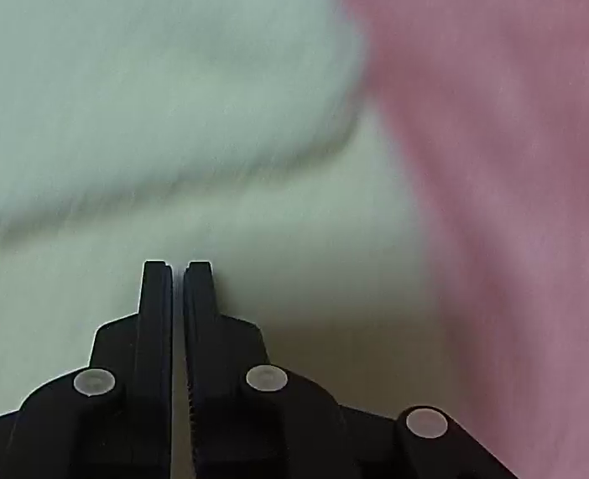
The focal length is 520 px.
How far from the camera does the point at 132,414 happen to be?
3.11 inches

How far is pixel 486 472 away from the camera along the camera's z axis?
7.1 cm

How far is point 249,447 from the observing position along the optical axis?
0.076 meters

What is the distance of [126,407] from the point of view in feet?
0.263

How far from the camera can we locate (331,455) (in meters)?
0.070

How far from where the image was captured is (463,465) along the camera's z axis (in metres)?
0.072

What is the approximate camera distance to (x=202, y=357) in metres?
0.094
